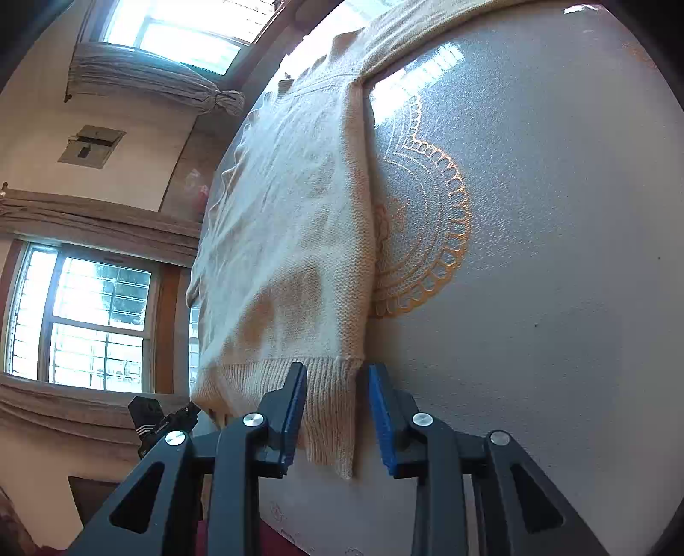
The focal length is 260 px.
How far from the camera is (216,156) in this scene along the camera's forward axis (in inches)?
87.11

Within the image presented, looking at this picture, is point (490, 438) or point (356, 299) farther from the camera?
point (356, 299)

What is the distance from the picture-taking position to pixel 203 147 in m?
2.139

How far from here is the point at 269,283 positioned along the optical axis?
19.7 centimetres

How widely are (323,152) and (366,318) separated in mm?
141

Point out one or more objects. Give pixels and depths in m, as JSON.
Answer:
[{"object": "sweater", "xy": [291, 240], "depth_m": 0.196}, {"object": "tabletop", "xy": [556, 257], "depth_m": 0.070}]

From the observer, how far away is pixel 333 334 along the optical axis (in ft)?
0.437

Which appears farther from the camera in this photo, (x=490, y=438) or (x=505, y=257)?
(x=505, y=257)

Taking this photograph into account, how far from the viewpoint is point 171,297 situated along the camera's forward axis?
165.4cm

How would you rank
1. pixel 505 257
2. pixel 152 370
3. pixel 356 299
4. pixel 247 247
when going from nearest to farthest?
pixel 505 257 → pixel 356 299 → pixel 247 247 → pixel 152 370

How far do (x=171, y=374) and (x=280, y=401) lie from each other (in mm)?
1875

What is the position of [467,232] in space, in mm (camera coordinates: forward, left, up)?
(101, -56, 28)

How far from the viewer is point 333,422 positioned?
13.1 cm

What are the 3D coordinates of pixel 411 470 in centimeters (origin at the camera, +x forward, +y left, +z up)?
(6.1, -2.1, -4.9)

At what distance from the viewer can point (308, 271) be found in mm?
161

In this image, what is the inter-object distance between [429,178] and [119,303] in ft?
6.949

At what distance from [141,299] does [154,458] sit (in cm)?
206.7

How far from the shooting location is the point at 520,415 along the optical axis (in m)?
0.072
